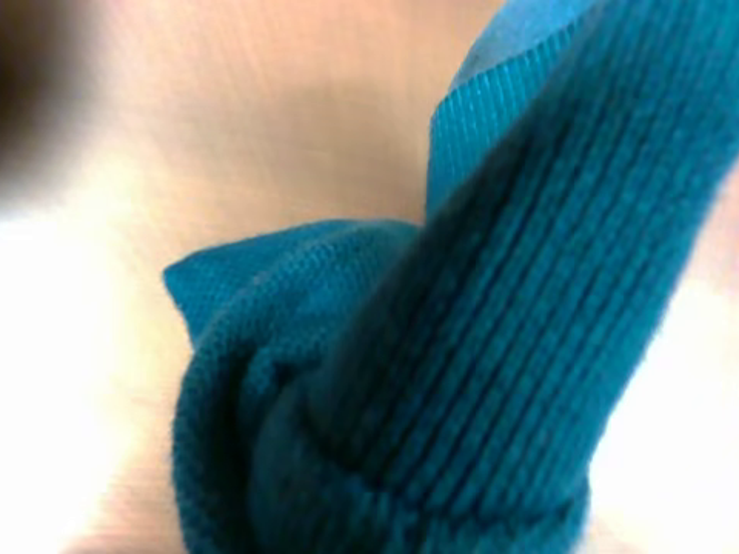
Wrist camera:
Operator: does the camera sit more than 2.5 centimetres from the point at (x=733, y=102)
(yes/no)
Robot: yes
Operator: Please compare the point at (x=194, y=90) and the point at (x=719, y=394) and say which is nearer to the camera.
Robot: the point at (x=194, y=90)
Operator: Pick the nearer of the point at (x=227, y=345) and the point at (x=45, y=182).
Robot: the point at (x=227, y=345)
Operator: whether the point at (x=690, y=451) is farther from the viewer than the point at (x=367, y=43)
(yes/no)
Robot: yes
